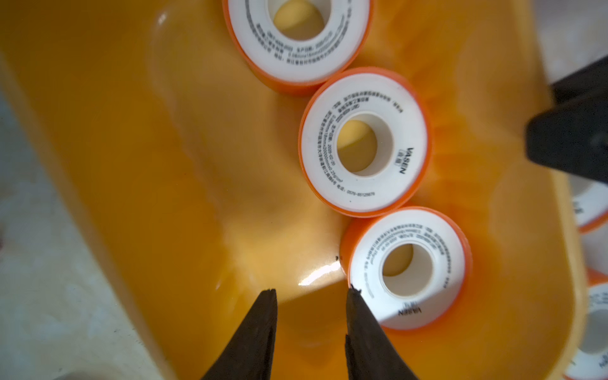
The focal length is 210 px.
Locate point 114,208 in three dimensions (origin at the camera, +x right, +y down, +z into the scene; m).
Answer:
(-0.072, 0.009, 0.080)

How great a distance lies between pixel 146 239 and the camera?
0.09 meters

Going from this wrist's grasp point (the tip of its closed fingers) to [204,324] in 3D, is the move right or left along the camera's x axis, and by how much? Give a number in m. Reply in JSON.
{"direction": "left", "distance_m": 0.048}

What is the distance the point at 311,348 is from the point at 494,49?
17.3 centimetres

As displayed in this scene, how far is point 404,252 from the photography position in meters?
0.14

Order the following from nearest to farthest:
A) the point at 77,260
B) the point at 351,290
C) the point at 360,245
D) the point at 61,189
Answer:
1. the point at 61,189
2. the point at 351,290
3. the point at 360,245
4. the point at 77,260

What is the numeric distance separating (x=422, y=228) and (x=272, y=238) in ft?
0.29

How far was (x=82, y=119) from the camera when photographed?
7.9 cm

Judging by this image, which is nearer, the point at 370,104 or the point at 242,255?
the point at 370,104

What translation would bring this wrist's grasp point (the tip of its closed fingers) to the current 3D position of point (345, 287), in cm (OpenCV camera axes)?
(2.7, 1.5, 4.8)

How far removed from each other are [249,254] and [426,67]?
0.14 metres

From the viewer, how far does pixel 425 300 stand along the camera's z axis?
0.12m

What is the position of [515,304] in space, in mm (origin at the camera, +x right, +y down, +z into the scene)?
(103, 56, 104)

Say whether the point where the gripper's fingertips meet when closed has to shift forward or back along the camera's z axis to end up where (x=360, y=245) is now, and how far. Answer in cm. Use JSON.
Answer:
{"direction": "forward", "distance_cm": 2.1}

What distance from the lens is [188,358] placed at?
8.7cm

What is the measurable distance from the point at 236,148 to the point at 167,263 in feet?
0.22

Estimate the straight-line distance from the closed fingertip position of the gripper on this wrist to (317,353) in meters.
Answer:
0.07

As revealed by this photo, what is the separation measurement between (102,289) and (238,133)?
0.437ft

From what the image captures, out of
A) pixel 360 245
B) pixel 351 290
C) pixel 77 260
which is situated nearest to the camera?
pixel 351 290

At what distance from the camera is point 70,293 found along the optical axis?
0.457 feet

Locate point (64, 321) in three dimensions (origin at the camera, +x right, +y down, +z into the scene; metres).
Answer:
(-0.161, 0.087, 0.142)

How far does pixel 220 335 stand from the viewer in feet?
0.35

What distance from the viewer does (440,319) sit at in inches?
4.88

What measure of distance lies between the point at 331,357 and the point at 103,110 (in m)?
0.17

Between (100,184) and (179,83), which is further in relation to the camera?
(179,83)

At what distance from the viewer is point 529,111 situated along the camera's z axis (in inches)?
3.02

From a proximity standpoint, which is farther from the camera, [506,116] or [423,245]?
[423,245]
